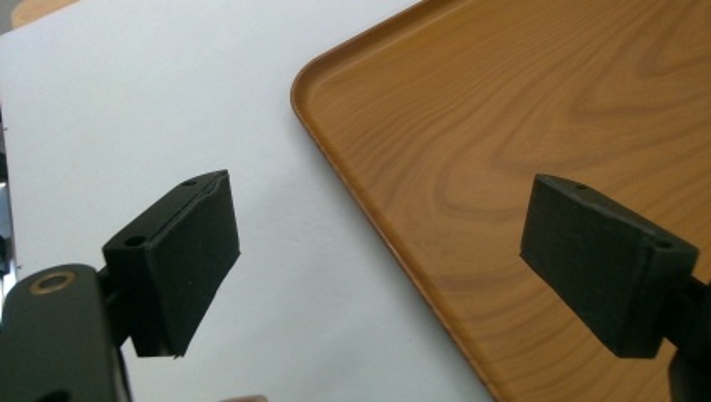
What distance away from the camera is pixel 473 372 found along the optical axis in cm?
15.5

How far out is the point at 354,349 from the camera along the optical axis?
166mm

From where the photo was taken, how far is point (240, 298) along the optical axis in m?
0.18

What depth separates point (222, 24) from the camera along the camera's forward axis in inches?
11.31

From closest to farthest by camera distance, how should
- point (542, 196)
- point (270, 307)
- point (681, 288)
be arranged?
point (681, 288) < point (542, 196) < point (270, 307)

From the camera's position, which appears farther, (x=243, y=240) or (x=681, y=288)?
(x=243, y=240)

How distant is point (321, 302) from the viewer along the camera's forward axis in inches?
7.00

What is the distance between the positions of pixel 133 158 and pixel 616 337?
0.867 ft

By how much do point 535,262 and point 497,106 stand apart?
0.14m

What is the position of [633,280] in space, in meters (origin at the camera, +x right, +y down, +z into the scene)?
(0.053, 0.015, 0.069)

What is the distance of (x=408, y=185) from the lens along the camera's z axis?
196mm

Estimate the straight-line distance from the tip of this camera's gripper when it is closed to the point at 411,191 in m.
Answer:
0.09

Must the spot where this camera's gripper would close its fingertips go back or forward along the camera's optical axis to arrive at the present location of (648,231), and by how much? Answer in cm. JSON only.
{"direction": "back", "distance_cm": 4.3}

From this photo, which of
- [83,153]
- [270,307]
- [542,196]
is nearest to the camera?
[542,196]

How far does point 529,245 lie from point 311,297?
110 mm

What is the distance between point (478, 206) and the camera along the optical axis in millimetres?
185

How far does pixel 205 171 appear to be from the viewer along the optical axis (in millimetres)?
223

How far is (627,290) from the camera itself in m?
0.07

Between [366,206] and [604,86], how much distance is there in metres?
0.15

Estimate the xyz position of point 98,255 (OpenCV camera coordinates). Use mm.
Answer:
(-148, 31, 208)

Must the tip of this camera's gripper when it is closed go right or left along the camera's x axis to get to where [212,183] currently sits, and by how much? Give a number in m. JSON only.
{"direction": "left", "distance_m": 0.047}

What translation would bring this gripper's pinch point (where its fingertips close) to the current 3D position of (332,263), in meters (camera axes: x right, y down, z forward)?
(-0.021, 0.030, 0.074)

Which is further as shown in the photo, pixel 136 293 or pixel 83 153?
pixel 83 153

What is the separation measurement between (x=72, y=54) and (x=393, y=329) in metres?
0.34

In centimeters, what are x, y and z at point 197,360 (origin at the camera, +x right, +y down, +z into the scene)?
(-7.6, 7.7, 17.4)

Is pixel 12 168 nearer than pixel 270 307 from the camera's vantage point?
No

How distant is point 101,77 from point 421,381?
0.31 metres
